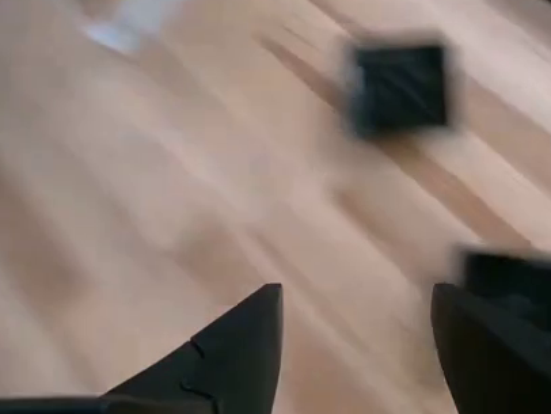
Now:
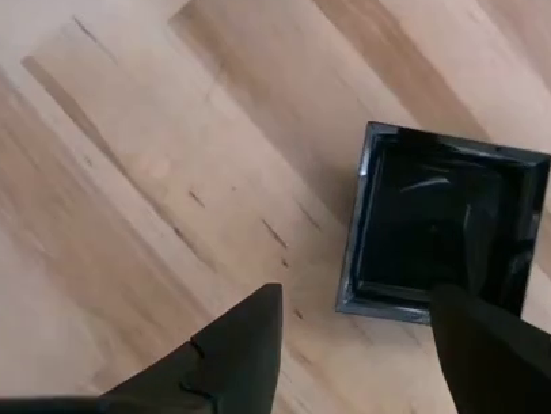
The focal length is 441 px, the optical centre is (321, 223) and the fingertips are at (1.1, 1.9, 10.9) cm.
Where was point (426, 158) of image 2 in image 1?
[498, 266]
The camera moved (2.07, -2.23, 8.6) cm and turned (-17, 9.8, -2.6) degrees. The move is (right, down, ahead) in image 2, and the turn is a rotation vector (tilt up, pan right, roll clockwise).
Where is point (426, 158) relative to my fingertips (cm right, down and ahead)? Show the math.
Same point in image 1: (498, 266)
Lens distortion: small, but the point shifts too little to triangulate reliably
Estimated depth ~ 15.0 cm
Right of the camera = (x - centre x) * depth / focal length = (426 - 321) * 15.0 / 441 = 3.6 cm
Down from the camera = (y - centre y) * depth / focal length = (158 - 223) * 15.0 / 441 = -2.2 cm
Offset = (right, down, depth) - fingertips = (3.6, -2.2, 15.0) - (1.1, 1.9, 10.9) = (2.5, -4.1, 4.1) cm
Is that point where the fingertips would close? no
